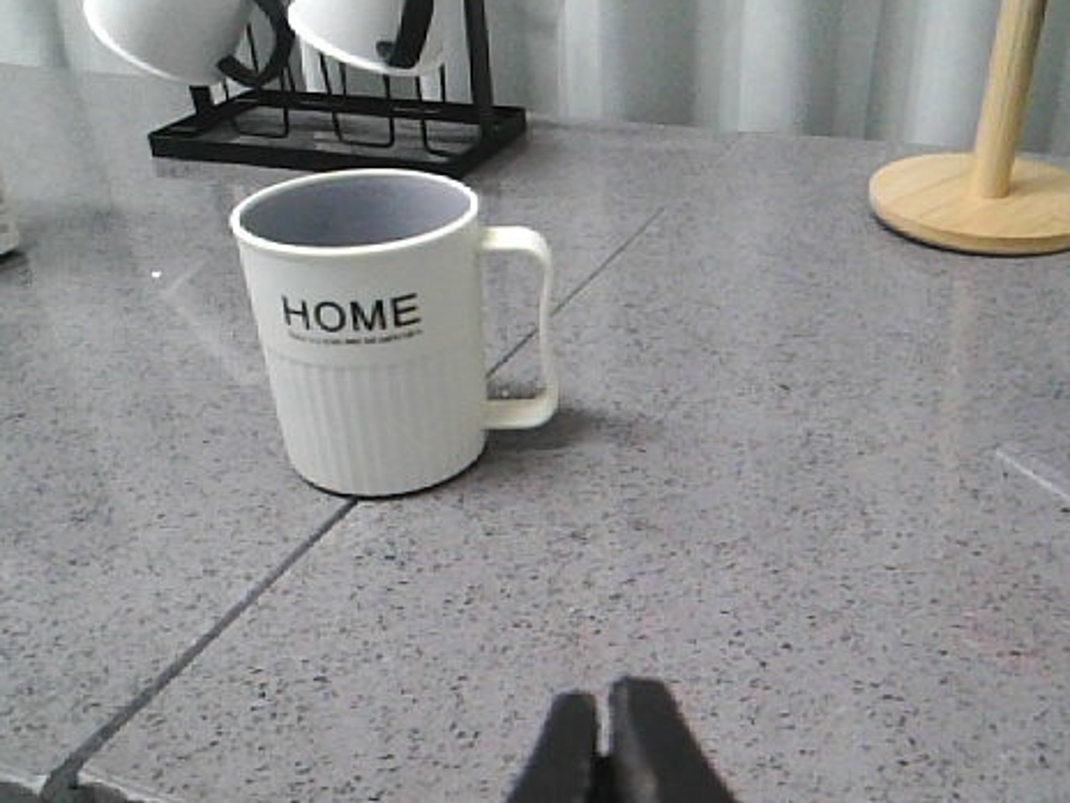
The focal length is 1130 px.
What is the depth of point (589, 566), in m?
0.37
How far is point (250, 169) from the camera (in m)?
0.73
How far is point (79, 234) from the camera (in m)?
0.64
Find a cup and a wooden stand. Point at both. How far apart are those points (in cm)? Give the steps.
Cup: pixel (360, 261), depth ≈ 35.7 cm
Wooden stand: pixel (985, 201), depth ≈ 62.0 cm
Gap across the image ≈ 29.5 cm
Depth gap = 62.0 - 35.7 = 26.3 cm
Straight-line distance = √(gap across the image² + depth gap²) = √(29.5² + 26.3²) = 39.5 cm
